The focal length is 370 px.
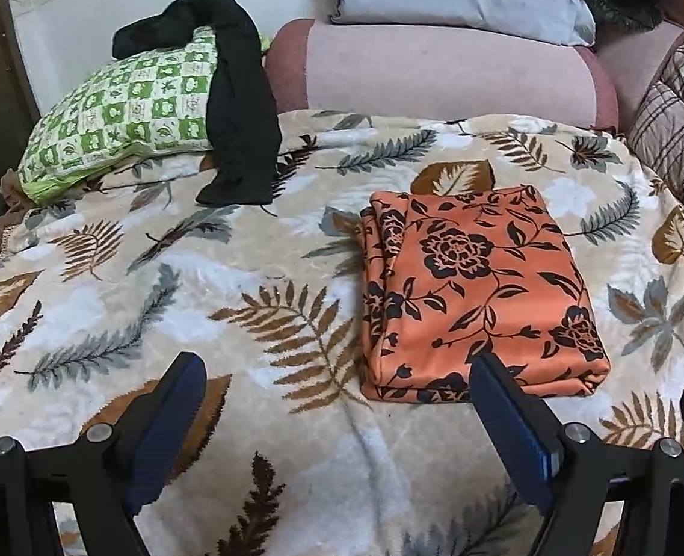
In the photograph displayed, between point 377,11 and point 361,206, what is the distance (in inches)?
18.93

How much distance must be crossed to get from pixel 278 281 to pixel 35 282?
390 millimetres

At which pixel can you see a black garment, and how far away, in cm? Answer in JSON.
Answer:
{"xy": [235, 108], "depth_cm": 53.4}

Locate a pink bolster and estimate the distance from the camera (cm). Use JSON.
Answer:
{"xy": [446, 72], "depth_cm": 61.8}

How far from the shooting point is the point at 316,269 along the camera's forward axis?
0.419m

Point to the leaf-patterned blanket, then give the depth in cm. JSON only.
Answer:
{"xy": [157, 301], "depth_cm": 35.5}

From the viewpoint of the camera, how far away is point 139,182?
56.2 cm

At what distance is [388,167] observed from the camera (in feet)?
1.866

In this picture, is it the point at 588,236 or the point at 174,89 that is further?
the point at 174,89

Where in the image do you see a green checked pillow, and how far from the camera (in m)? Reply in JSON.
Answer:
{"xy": [121, 114], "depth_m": 0.492}

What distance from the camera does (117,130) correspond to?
50.1 cm

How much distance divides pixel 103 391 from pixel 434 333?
32.2 centimetres

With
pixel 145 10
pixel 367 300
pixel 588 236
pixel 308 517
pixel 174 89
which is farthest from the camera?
pixel 145 10

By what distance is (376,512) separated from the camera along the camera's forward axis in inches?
9.24

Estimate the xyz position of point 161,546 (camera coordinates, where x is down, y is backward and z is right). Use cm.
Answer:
(21.4, -20.8, -13.9)

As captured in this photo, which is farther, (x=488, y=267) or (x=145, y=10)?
(x=145, y=10)

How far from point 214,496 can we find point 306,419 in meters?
0.102

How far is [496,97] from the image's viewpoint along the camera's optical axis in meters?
0.622

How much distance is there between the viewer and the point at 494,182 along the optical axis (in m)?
0.533

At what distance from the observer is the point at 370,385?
0.295 meters

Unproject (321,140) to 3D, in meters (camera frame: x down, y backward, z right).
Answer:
(-0.233, -0.596, -0.034)
